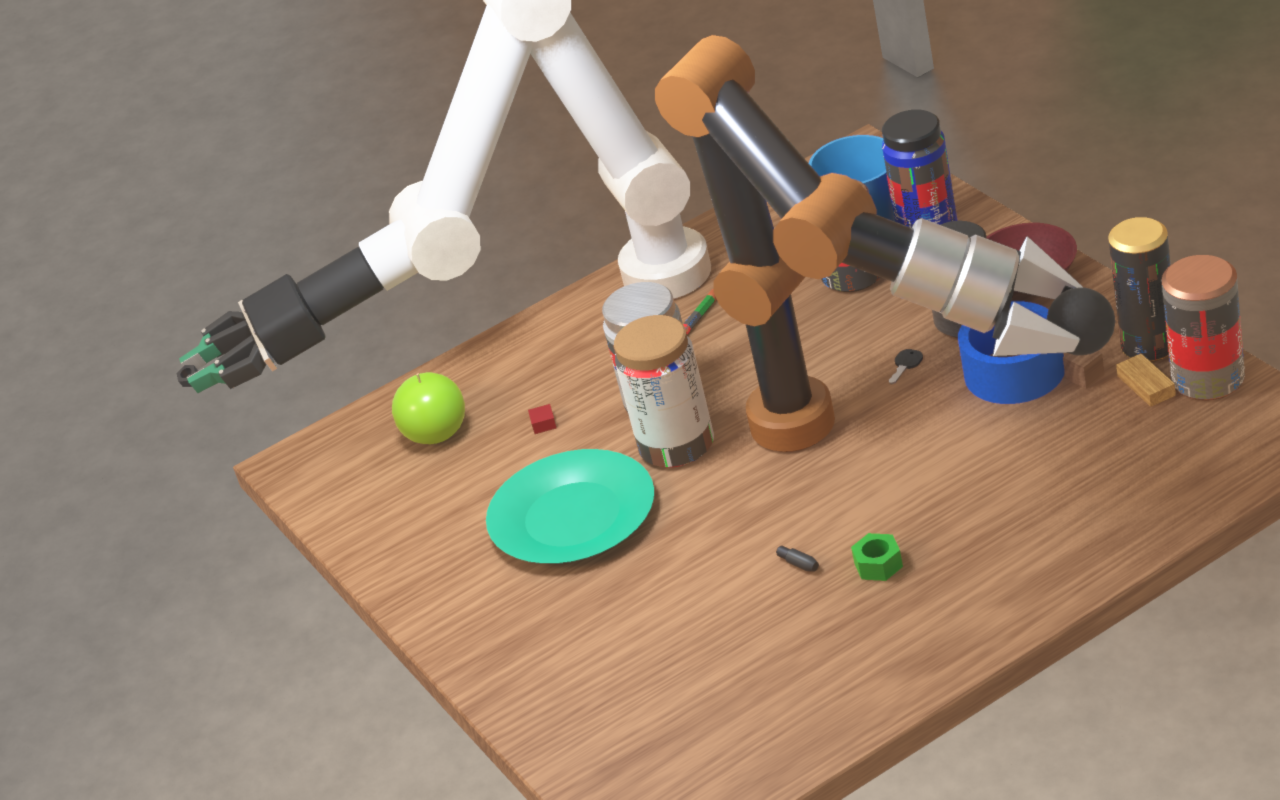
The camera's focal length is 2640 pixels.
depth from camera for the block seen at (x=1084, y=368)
8.0 ft
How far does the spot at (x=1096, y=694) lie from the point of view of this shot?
11.2 ft
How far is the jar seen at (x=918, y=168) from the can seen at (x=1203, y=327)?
1.2 ft
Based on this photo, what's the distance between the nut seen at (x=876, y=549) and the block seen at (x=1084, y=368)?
0.9 ft
